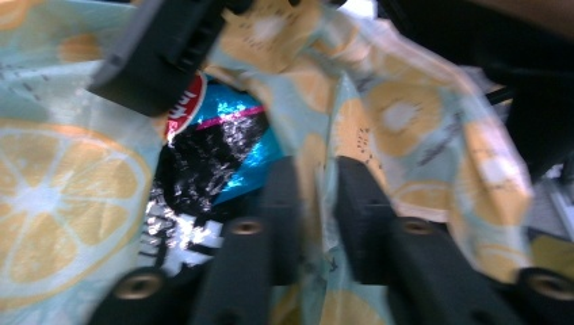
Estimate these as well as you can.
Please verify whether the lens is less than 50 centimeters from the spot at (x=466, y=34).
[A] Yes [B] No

A

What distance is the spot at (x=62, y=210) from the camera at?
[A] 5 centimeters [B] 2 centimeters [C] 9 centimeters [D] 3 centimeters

C

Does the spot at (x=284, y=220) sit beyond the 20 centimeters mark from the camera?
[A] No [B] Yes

A

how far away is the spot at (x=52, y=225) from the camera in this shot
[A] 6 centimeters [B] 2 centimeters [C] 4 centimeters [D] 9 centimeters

D

